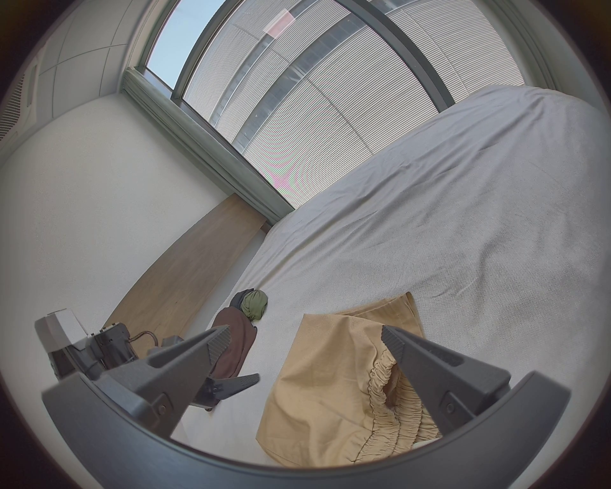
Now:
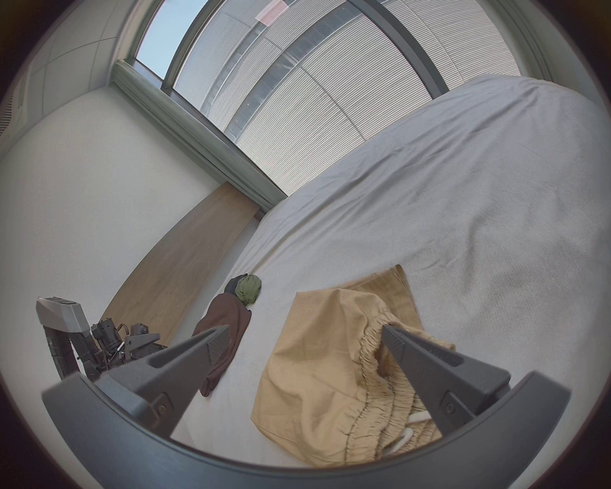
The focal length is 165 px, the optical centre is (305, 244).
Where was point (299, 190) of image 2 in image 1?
[306, 203]
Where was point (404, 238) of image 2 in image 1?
[415, 263]
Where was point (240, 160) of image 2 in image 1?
[247, 172]
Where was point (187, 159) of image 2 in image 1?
[196, 170]
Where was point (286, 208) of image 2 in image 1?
[293, 221]
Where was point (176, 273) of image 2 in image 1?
[182, 283]
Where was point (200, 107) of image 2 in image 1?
[209, 118]
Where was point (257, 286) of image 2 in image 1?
[263, 302]
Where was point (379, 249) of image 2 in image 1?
[389, 274]
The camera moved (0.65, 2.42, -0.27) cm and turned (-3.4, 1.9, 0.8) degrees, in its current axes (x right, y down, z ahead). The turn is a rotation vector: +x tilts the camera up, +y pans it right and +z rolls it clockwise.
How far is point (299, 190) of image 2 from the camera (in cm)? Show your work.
Match in image 1: (306, 203)
Lens distortion: small
Without the rotation = (306, 203) rotated by (3.4, -1.9, -0.8) degrees = (300, 192)
Parallax in y = 192 - 190 = 2 px, too small to triangulate
Depth ≈ 117.5 cm
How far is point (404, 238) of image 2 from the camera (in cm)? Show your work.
Match in image 1: (415, 263)
Lens distortion: too large to triangulate
Depth ≈ 24.9 cm
